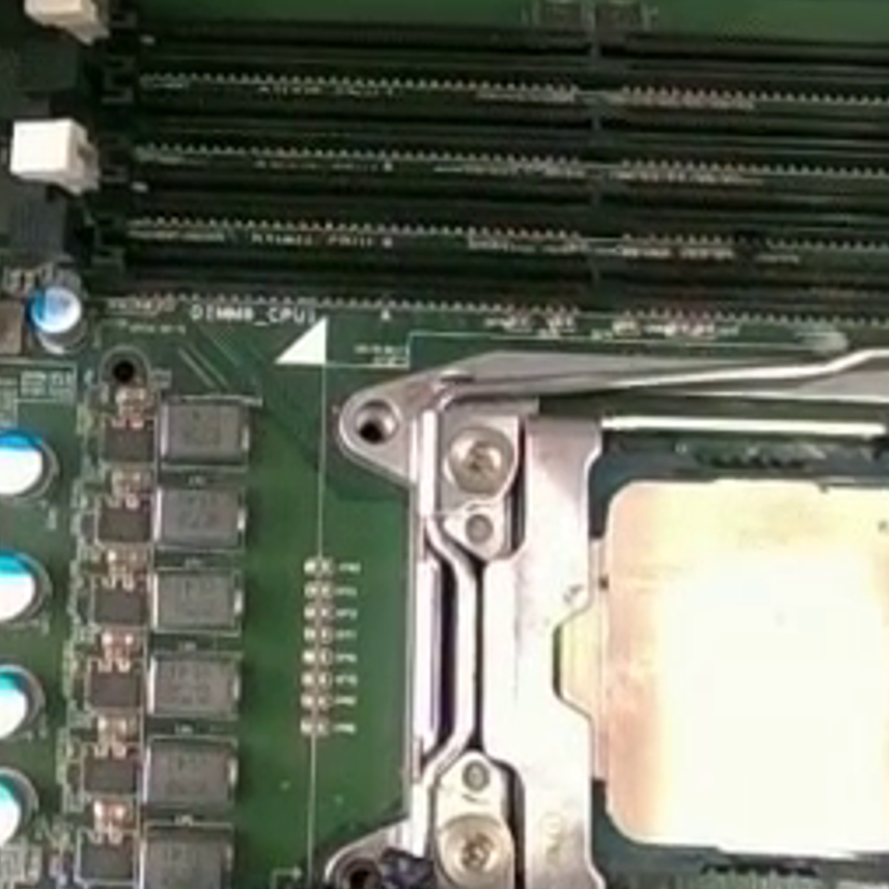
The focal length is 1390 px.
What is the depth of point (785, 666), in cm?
16.5
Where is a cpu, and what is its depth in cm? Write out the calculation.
Position in the image: (764, 663)
Edges: (749, 855), (770, 478)
Size in pixels = √((770 − 749)² + (855 − 478)²) = 378 px
Real size ≈ 4.5 cm
Distance = focal length × real size ÷ size in pixels = 1390 × 4.5 ÷ 378 = 16.5 cm
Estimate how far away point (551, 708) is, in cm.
16.5
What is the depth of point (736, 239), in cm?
18.1
